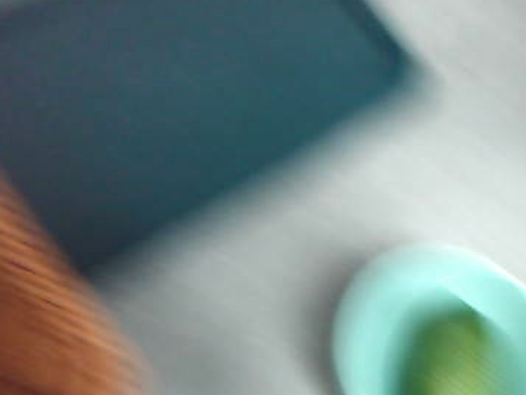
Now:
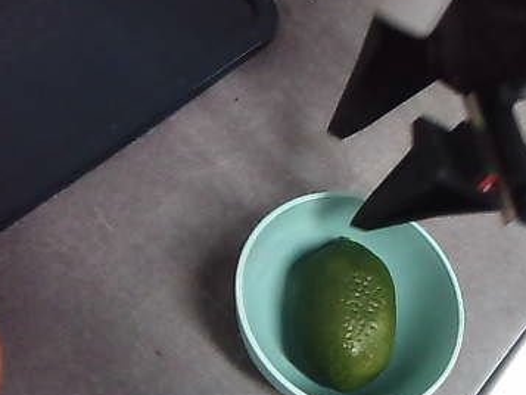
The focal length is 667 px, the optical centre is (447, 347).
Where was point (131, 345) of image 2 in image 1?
[236, 375]
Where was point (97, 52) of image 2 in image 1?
[245, 95]
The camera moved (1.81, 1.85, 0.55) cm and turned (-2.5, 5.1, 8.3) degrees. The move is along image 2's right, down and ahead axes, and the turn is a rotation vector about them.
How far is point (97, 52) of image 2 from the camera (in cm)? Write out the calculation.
Same point in image 1: (245, 95)
Lens distortion: small
Corrected for the turn = (245, 95) rotated by (2.5, -5.1, -8.3) degrees = (135, 90)
Disparity in x = 135 - 97 = 38 px
Pixels from centre = 135 - 447 = -312 px
Depth = (focal length · move right - pixels from centre · move ahead) / disparity = (667 · 1.81 - (-312) · 0.55) / 38 = (1207.27 - (-171.6)) / 38 = 1378.87 / 38 = 36.3 cm
